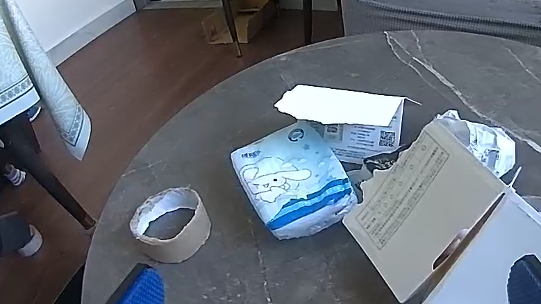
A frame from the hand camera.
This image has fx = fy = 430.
> The cardboard tape roll is where the blue-white tissue pack has to end up. Which way does it move, left or right?
left
> is the blue-white tissue pack too wide for a gripper opening of 2 cm?
yes
> Which way, up or down in the image, would the blue-white tissue pack have to slide to end up at the cardboard tape roll?
down
